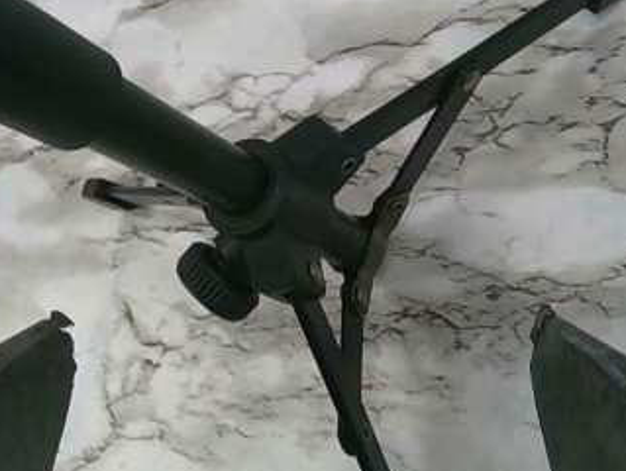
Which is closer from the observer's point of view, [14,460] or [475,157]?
[14,460]

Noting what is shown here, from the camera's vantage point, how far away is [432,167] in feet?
0.75

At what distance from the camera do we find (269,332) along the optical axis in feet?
0.80

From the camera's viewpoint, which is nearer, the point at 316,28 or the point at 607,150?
the point at 607,150

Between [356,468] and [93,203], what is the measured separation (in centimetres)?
14.5

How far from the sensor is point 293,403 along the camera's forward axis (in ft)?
0.76

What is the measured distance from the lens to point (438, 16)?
0.24m

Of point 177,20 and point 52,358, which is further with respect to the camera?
point 177,20

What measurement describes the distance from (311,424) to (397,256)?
0.06 m

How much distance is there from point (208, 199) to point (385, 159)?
0.09 meters

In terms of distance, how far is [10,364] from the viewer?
0.12 meters

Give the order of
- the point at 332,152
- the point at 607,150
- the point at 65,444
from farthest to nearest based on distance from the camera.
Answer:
the point at 65,444, the point at 607,150, the point at 332,152

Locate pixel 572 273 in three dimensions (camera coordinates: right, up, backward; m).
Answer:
(0.069, -0.010, -0.202)

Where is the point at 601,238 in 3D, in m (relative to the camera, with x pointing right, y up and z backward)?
(0.076, -0.001, -0.201)

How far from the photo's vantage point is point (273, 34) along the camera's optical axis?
272 mm

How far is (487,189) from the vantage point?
0.720 feet

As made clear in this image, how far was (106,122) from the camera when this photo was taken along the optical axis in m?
0.13

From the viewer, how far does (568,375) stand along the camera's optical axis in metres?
0.13

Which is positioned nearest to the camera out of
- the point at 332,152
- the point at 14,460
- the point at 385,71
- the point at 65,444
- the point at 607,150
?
the point at 14,460

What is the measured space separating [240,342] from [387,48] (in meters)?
0.10

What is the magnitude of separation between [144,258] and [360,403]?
0.393 feet

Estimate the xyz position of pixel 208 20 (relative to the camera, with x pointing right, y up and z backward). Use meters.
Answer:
(-0.039, 0.080, -0.288)

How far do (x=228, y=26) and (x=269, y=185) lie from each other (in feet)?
0.44
